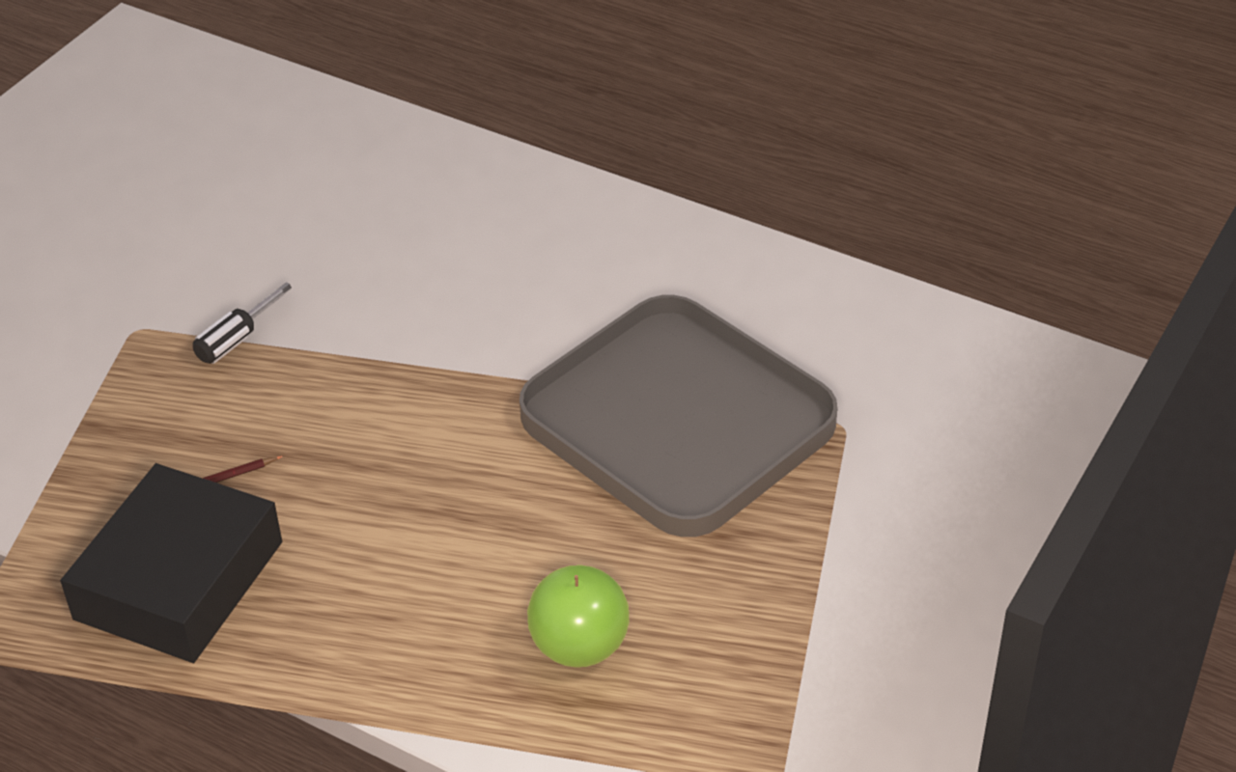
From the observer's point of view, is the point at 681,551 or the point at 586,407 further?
the point at 586,407

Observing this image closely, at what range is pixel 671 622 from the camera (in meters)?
1.556

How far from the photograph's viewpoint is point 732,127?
3067mm

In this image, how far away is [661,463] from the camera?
5.477ft

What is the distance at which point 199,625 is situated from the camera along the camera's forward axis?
1527mm

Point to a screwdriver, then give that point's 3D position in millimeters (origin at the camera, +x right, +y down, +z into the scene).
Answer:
(232,329), at (-328, -48, 1764)

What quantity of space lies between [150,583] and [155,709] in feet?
2.768

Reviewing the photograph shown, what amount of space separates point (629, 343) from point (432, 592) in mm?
310

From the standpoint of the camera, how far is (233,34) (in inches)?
128.42

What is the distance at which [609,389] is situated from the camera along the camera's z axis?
173.1 cm

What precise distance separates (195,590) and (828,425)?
515mm

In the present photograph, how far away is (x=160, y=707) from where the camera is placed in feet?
7.641

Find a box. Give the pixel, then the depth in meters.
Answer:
(173, 562), 1.545 meters

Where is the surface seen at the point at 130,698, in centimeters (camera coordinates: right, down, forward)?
(-54.8, 35.2, 234.0)

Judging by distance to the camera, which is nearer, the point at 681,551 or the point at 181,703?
the point at 681,551

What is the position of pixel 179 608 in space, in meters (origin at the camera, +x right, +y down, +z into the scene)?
(-0.320, 0.162, 1.513)

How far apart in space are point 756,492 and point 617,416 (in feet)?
0.468

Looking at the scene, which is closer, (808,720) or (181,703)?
(808,720)

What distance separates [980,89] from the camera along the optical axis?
312.3 centimetres
